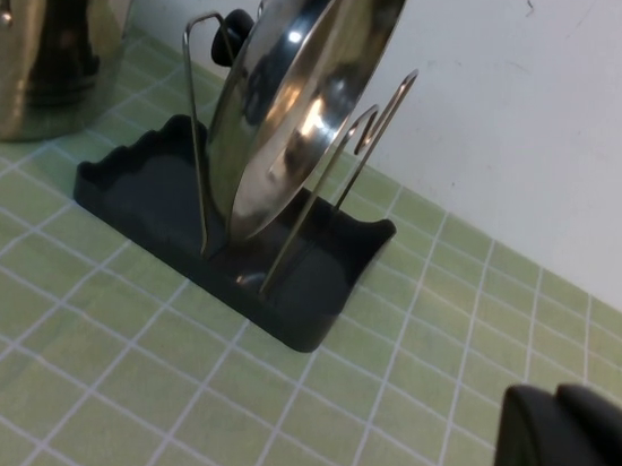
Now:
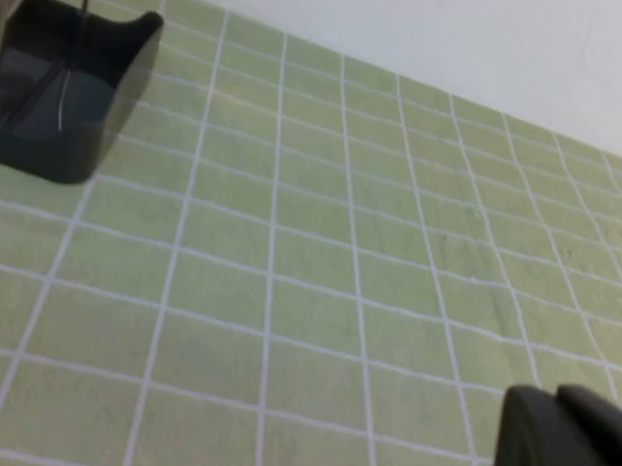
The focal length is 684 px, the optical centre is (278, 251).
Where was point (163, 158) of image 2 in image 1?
[372, 342]
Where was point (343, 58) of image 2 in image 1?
[541, 271]
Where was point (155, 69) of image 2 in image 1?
[379, 259]
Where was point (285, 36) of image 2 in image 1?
[492, 242]
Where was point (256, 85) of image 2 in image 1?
[458, 286]
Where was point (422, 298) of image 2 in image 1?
out of view
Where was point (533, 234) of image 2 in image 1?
out of view
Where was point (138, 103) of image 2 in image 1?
[361, 287]
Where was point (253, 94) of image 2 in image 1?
[454, 294]
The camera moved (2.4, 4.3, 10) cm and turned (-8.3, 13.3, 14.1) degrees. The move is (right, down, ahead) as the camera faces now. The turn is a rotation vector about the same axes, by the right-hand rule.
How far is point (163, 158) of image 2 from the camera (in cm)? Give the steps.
Same point in image 1: (372, 342)
Lens distortion: small
Without the rotation = (372, 342) rotated by (8.3, -13.3, -14.1) degrees = (221, 237)
Disparity in y = 237 - 158 = 79 px
Pixels from centre = 237 - 251 = -14 px
Depth = (focal length * move down - pixels from centre * move ahead) / disparity = (684 * 4.3 - (-14) * 10) / 79 = (2941.2 - (-140)) / 79 = 3081.2 / 79 = 39.0 cm
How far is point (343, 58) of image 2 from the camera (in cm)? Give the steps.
Same point in image 1: (541, 271)
Lens distortion: small
Without the rotation = (541, 271) rotated by (8.3, -13.3, -14.1) degrees = (359, 131)
Disparity in y = 131 - 58 = 73 px
Pixels from centre = 131 - 251 = -120 px
Depth = (focal length * move down - pixels from centre * move ahead) / disparity = (684 * 4.3 - (-120) * 10) / 73 = (2941.2 - (-1200)) / 73 = 4141.2 / 73 = 56.7 cm
